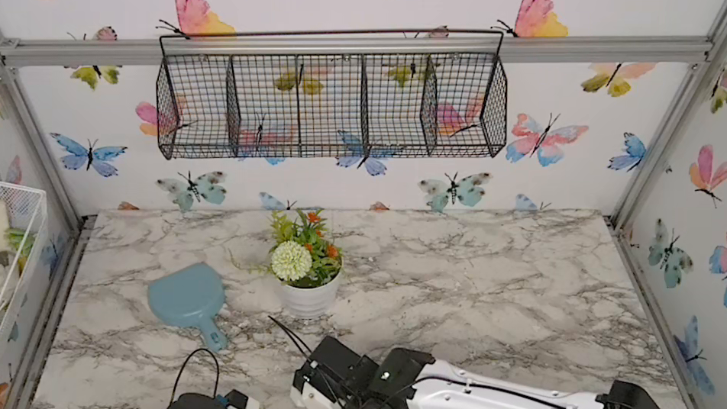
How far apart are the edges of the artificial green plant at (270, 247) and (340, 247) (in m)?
0.136
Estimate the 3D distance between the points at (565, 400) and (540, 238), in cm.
76.1
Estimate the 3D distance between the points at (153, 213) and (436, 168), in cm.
61.5
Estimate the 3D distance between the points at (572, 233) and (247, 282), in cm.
68.9
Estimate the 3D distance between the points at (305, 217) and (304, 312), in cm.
18.6
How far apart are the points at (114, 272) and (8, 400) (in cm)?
30.0
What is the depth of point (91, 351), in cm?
103.5
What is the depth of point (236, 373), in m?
1.007
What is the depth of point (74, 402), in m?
0.970
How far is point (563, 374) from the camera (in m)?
1.008
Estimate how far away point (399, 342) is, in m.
1.041
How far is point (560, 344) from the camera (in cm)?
104.1
